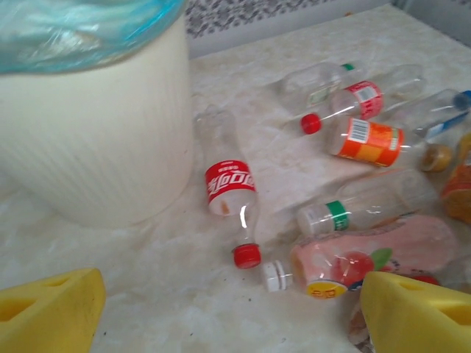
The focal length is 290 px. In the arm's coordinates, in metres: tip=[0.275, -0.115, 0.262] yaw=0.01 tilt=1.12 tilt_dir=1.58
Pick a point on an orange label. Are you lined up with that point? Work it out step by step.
Orange label: pixel (372, 143)
Where the gripper would land if it went straight down: below the image
Offset right in the image ≈ 0.193 m
Offset up in the image ≈ 0.253 m
Image right, in the arm's axes = (cos(yaw), sin(yaw)) = (cos(0.01), sin(0.01)) = (1.000, 0.010)
Image up, in the arm's axes = (-sin(yaw), cos(yaw)) = (-0.010, 1.000)
Move = offset right × image right + offset up × image up = 0.193 × (1.000, 0.010) + 0.253 × (-0.010, 1.000) = (0.190, 0.255) m
New position = tip + move = (0.275, -0.115) + (0.190, 0.255) = (0.465, 0.140) m
Length of the move = √(0.190² + 0.255²) = 0.318 m
Lined up (within 0.02 m)? 0.318 ≥ 0.02, so no
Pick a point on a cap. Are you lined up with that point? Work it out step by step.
Cap: pixel (247, 257)
Where the gripper would land if it went straight down: below the image
Offset right in the image ≈ 0.018 m
Offset up in the image ≈ 0.095 m
Image right, in the arm's axes = (cos(yaw), sin(yaw)) = (cos(0.01), sin(0.01)) = (1.000, 0.010)
Image up, in the arm's axes = (-sin(yaw), cos(yaw)) = (-0.010, 1.000)
Move = offset right × image right + offset up × image up = 0.018 × (1.000, 0.010) + 0.095 × (-0.010, 1.000) = (0.017, 0.095) m
New position = tip + move = (0.275, -0.115) + (0.017, 0.095) = (0.292, -0.020) m
Length of the move = √(0.017² + 0.095²) = 0.097 m
Lined up (within 0.02 m)? 0.097 ≥ 0.02, so no
